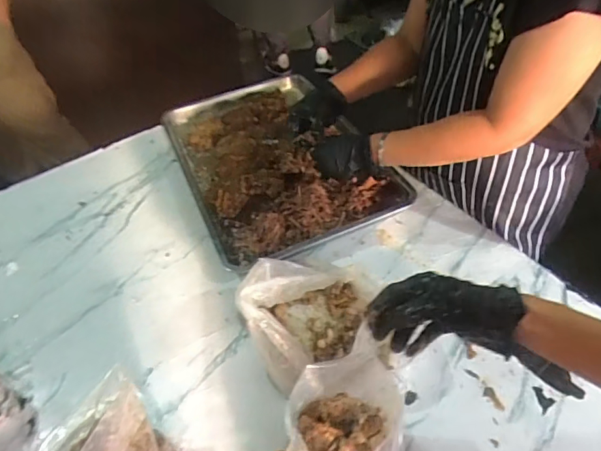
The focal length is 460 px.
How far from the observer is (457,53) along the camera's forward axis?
2.522ft

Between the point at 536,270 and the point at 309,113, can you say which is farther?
the point at 309,113

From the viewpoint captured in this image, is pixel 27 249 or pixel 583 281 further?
pixel 583 281

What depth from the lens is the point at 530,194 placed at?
781 millimetres

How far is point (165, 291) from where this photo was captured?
81.4 centimetres

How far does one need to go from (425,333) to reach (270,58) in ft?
7.982

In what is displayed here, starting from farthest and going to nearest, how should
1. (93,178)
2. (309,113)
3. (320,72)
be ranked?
1. (320,72)
2. (93,178)
3. (309,113)

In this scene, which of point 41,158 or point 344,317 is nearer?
point 344,317

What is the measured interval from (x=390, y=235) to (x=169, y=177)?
0.500m

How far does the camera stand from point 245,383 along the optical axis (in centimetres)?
68.5

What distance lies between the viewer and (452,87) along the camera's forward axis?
0.813 metres

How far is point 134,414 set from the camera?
557 millimetres

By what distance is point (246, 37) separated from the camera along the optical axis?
240.0 cm

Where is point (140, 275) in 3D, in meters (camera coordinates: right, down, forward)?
(-0.292, 0.091, 0.845)

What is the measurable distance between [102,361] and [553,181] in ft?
2.607

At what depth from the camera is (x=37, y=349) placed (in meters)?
0.751

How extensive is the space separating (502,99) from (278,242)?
17.38 inches

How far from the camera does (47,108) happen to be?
155.7 centimetres

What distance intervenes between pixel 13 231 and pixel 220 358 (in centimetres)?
55.5

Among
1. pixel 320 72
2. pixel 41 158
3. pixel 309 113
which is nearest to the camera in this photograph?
pixel 309 113

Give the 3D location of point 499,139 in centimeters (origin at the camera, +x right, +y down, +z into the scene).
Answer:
(28.3, -12.2, 65.8)

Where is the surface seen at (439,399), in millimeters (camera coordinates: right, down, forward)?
(195, 244, 649)

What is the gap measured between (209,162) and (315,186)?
0.901ft
